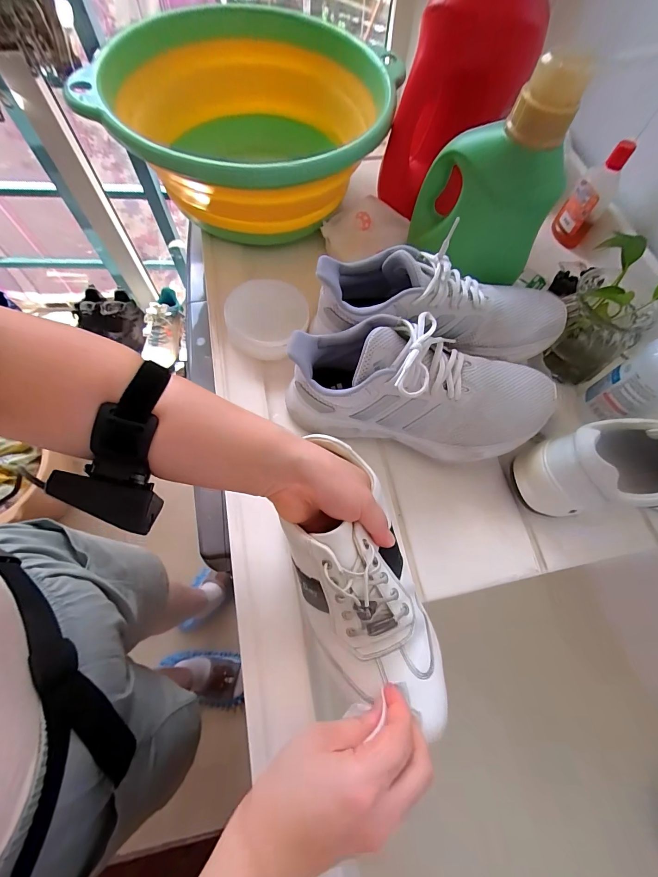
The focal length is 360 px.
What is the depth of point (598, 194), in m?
0.502
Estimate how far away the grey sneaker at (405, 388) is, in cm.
37.4
